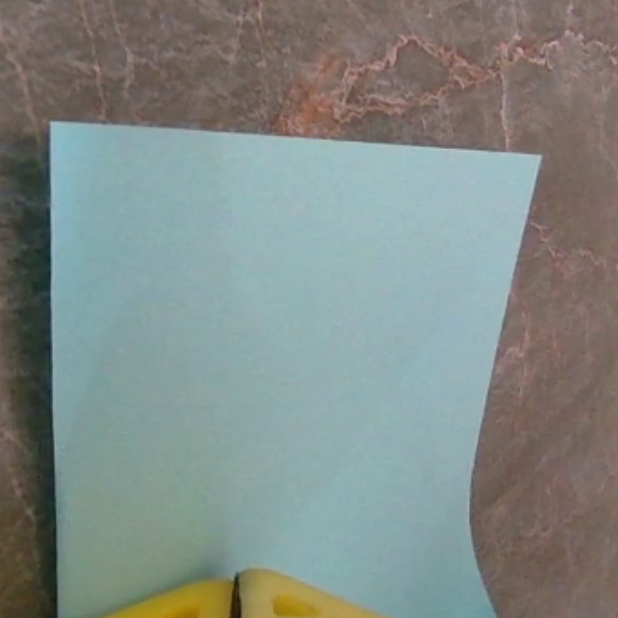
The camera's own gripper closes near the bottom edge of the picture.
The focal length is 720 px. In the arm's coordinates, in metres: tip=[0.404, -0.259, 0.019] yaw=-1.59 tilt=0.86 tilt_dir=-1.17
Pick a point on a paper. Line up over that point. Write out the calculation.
Paper: at (269, 379)
Going straight down, the gripper lands at: (210, 599)
Error right in the image ~ 0.011 m
Error up in the image ~ 0.029 m
Image right, in the arm's axes = (cos(yaw), sin(yaw)) = (cos(-1.59), sin(-1.59)) = (-0.019, -1.000)
Image up, in the arm's axes = (-sin(yaw), cos(yaw)) = (1.000, -0.019)
Move = error right * image right + error up * image up = 0.011 * (-0.019, -1.000) + 0.029 * (1.000, -0.019) = (0.029, -0.012) m
New position = tip + move = (0.404, -0.259) + (0.029, -0.012) = (0.433, -0.271) m
Length of the move = sqrt(0.029**2 + (-0.012)**2) = 0.031 m
Already lined up (within 0.02 m)? 0.031 >= 0.02, so no
